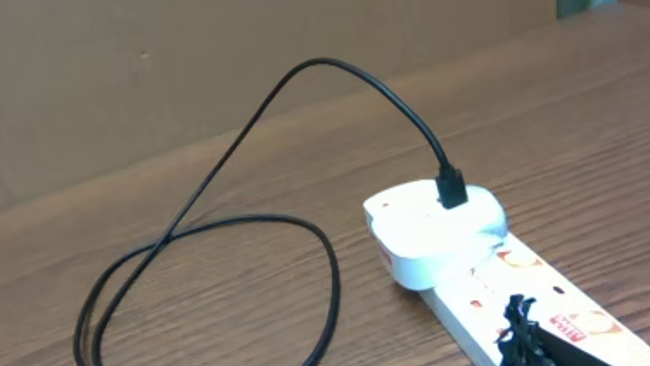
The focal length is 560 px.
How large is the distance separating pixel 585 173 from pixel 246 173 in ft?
0.91

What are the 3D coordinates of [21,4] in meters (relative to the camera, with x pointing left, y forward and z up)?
(0.301, 0.508, 0.178)

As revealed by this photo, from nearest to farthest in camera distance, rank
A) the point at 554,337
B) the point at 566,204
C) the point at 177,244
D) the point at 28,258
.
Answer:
the point at 554,337, the point at 566,204, the point at 177,244, the point at 28,258

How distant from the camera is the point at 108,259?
457mm

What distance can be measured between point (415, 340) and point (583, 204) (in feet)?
0.51

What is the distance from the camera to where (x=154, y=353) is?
356 mm

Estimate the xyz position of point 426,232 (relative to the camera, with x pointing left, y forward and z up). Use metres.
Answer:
(-0.053, 0.319, -0.026)

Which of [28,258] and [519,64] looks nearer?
[28,258]

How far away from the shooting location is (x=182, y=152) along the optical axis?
23.77 inches

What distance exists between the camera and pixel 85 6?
52.7 centimetres

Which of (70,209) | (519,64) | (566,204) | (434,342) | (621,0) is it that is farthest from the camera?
(621,0)

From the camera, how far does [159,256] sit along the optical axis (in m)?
0.45

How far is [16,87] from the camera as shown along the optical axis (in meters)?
0.54

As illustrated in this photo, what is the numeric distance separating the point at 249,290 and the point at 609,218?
234 mm

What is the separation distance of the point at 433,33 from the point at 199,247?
376mm

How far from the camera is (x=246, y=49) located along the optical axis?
1.954 feet

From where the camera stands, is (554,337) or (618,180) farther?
(618,180)

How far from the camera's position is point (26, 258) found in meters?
0.49

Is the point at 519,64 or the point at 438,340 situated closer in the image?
the point at 438,340

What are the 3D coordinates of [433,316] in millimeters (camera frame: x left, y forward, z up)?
(-60, 342, -76)

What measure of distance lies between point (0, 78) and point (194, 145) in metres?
0.22

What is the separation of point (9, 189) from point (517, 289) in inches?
20.68

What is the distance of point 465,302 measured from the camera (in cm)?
31.0
